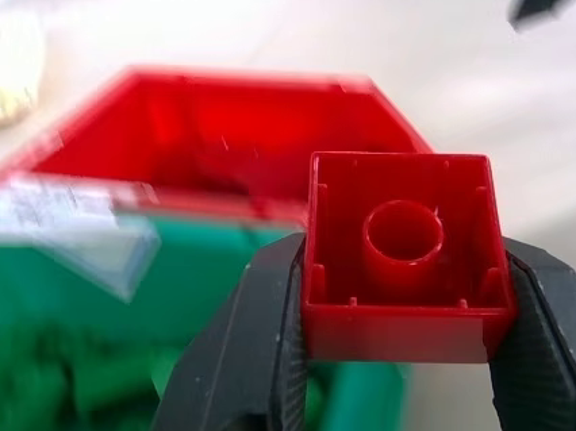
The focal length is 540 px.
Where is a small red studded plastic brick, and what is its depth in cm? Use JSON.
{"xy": [406, 280], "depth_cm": 8.6}
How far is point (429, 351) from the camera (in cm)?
8.4
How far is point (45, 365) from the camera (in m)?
0.207
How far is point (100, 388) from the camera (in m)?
0.204
